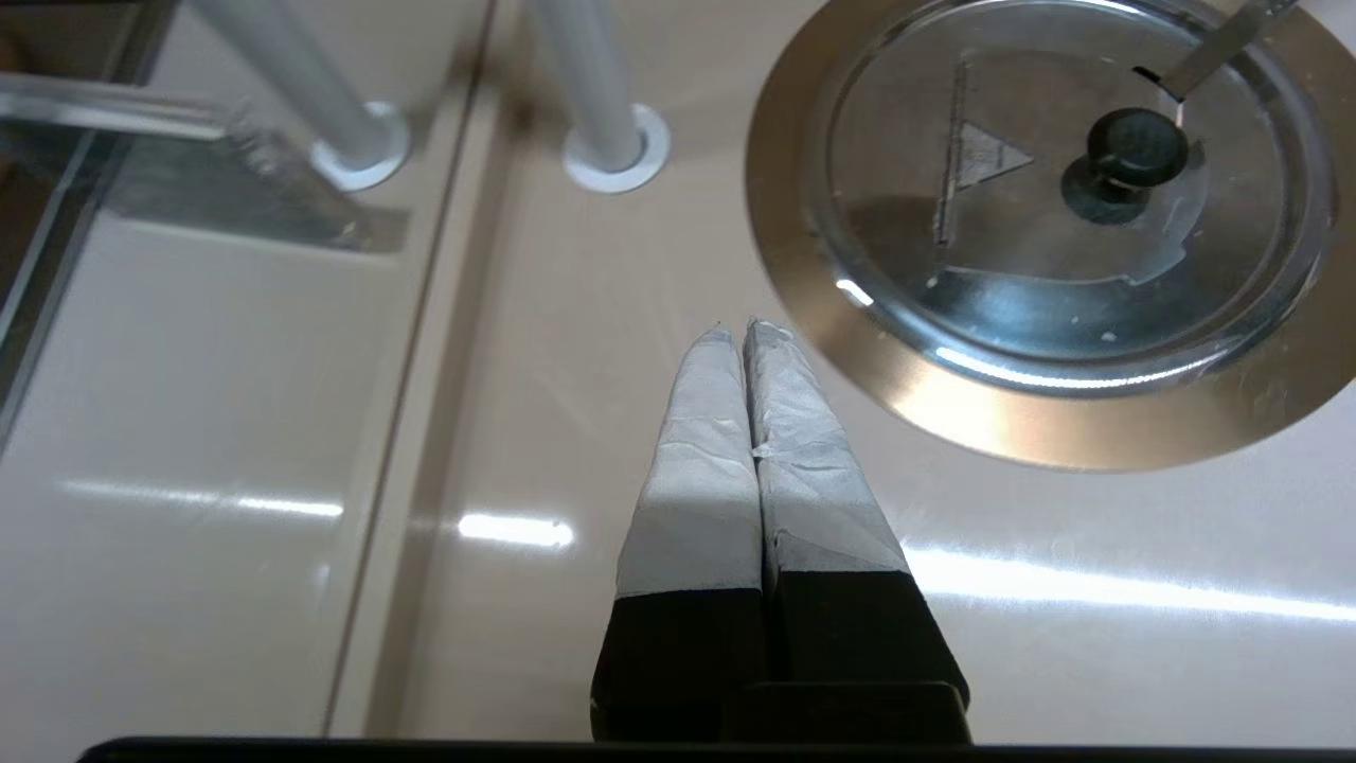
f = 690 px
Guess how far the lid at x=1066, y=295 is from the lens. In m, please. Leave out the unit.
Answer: 0.321
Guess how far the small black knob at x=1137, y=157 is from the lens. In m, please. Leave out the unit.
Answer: 0.314
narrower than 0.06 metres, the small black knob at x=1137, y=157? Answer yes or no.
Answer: Yes.
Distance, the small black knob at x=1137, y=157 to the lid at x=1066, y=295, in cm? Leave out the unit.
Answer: 7.0
